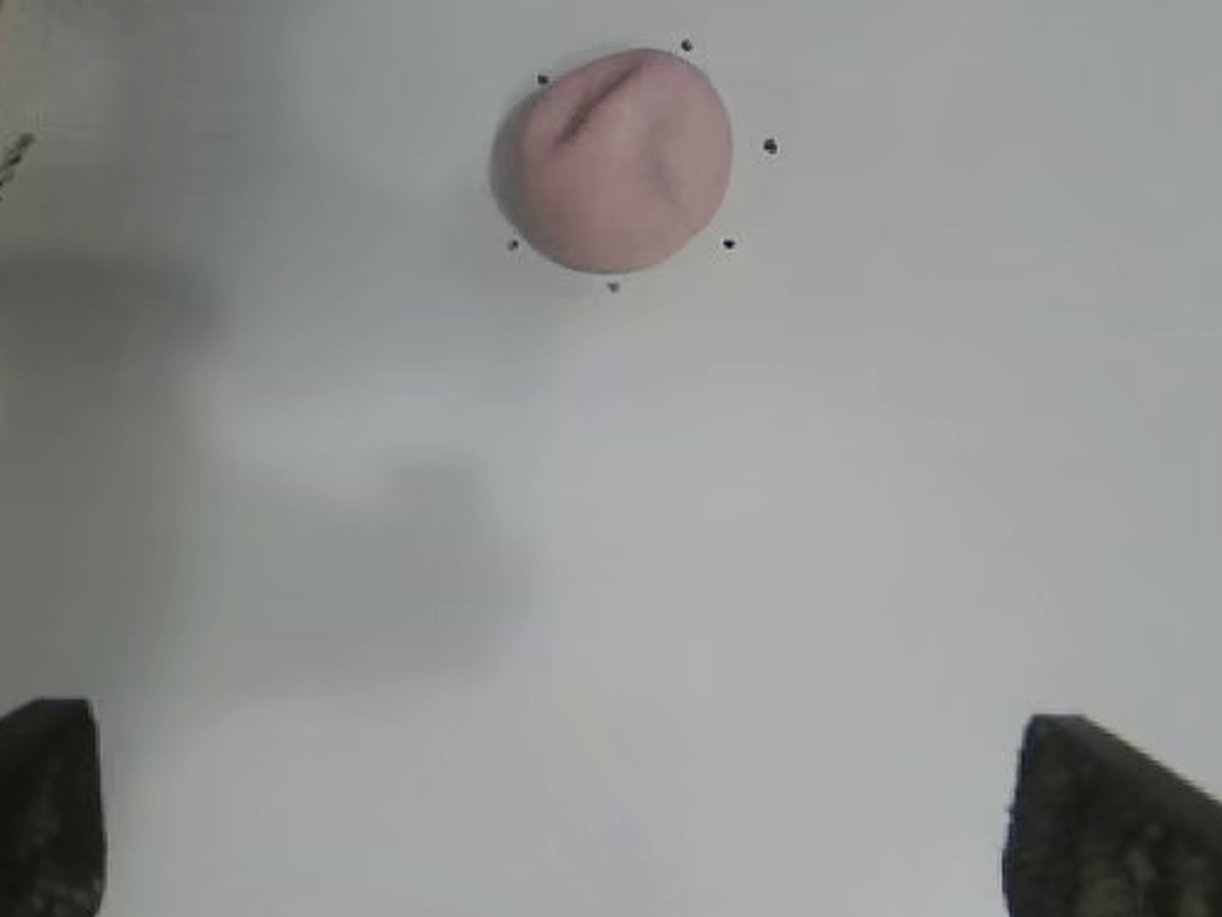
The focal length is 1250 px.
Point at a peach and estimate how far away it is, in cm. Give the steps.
Location: (614, 157)
Edge pixels: (507, 219), (726, 110)
Size in the image = √((726 − 507)² + (219 − 110)²) = 245 px
True size ≈ 7.6 cm
Depth = focal length × true size / size in the image = 1250 × 7.6 / 245 = 38.8 cm
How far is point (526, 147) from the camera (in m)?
0.380
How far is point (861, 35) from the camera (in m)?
0.415
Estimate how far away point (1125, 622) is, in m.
0.361
